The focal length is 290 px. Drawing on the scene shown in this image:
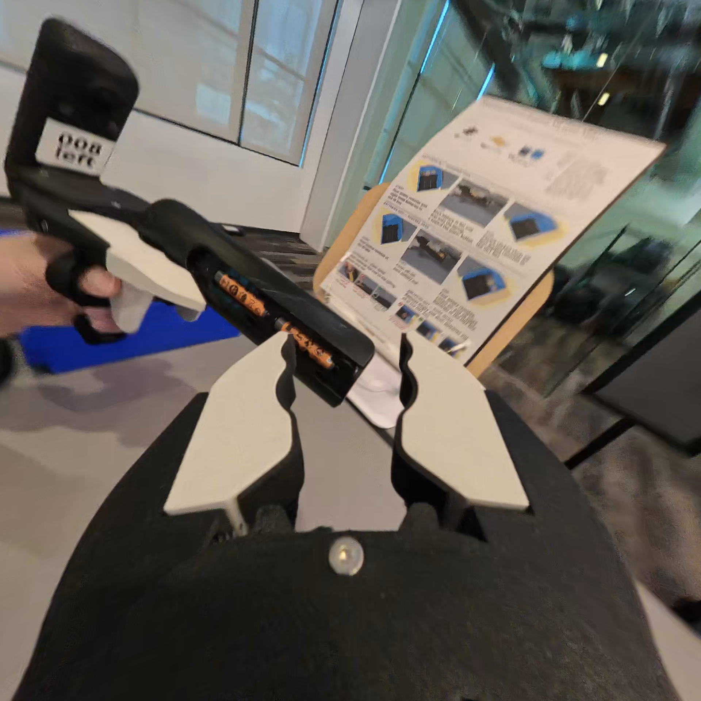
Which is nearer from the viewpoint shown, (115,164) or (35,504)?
(35,504)

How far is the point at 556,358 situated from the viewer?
353.2 centimetres

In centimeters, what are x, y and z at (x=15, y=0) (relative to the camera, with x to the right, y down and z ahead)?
(-181.8, -189.5, 159.4)

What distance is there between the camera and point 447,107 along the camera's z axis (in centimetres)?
416.0

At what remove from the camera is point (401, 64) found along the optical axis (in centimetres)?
285.3

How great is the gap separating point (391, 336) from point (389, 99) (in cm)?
360.2

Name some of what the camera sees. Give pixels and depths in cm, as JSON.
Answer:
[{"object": "printed instruction board", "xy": [474, 242], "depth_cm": 41.7}]

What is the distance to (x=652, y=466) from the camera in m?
2.249

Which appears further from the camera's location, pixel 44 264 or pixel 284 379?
pixel 44 264

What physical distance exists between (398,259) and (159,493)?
46.3 centimetres

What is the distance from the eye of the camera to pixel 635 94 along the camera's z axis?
3.888 metres

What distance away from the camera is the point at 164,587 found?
1.83 inches

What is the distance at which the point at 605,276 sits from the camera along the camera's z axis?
452.7 centimetres

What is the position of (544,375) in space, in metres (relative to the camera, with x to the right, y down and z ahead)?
(1.956, 0.253, 2.970)

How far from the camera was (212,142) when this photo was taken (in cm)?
251.4

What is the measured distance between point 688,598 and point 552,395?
1510 mm

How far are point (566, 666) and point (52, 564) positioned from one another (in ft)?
1.245

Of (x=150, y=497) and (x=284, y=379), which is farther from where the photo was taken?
(x=284, y=379)
